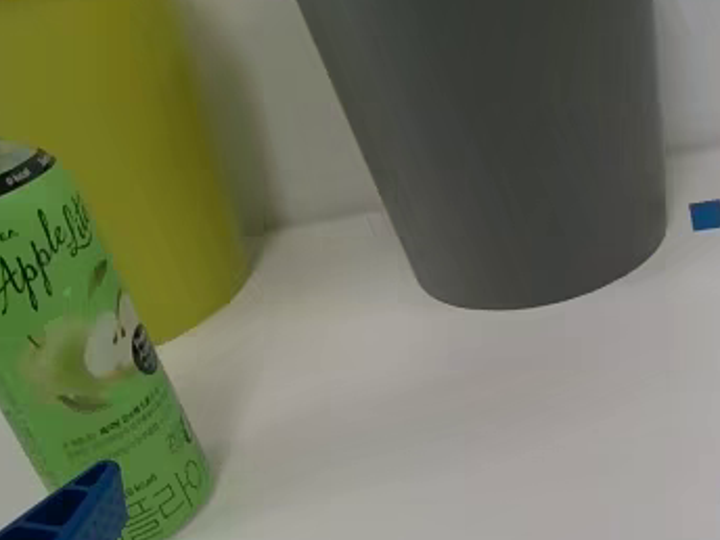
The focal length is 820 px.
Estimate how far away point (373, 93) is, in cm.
41.3
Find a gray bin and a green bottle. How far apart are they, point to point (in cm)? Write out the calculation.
Gray bin: at (495, 57), depth ≈ 38.1 cm
Green bottle: at (11, 252), depth ≈ 28.9 cm
Gap across the image ≈ 19.9 cm
Depth gap = 38.1 − 28.9 = 9.2 cm
Total distance = √(gap across the image² + depth gap²) = √(19.9² + 9.2²) = 21.9 cm
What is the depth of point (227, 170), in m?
0.646
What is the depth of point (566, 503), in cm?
30.9
